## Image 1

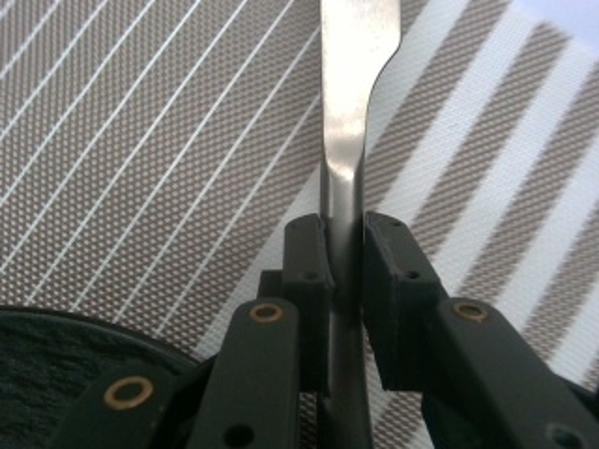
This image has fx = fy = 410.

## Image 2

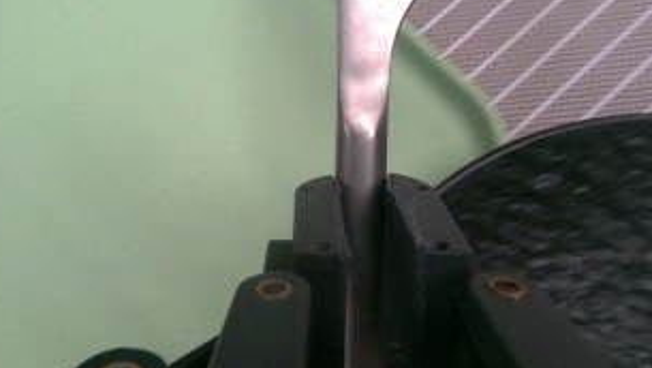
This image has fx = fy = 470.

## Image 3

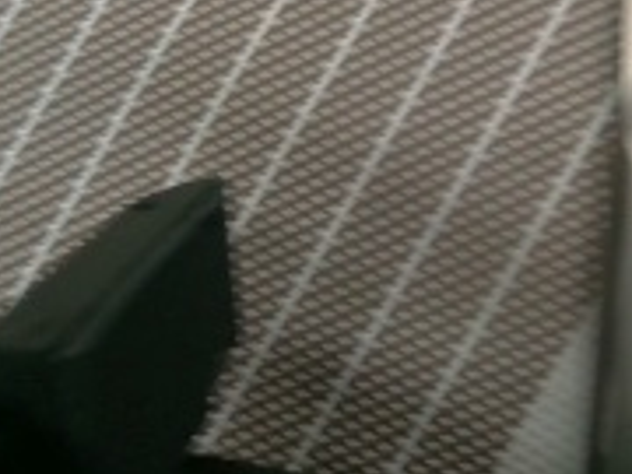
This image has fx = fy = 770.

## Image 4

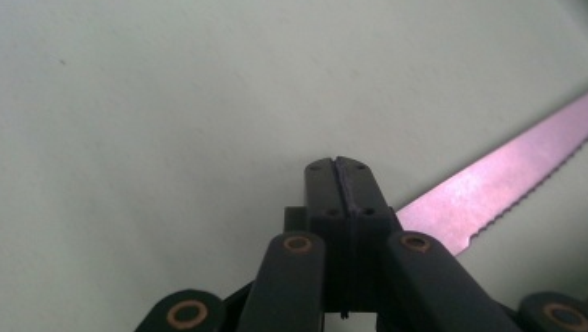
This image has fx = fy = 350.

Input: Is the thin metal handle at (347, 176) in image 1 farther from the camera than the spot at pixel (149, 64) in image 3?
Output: no
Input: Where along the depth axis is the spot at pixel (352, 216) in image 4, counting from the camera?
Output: 3.0 in
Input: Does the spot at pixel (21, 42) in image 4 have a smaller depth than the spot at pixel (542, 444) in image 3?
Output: no
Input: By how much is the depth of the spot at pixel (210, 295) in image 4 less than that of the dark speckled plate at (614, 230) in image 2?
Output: 3.1 in
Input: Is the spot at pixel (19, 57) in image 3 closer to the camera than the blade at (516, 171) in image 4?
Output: no
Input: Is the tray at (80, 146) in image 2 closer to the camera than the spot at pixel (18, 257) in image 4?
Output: no
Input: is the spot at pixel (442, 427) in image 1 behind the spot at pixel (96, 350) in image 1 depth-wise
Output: no
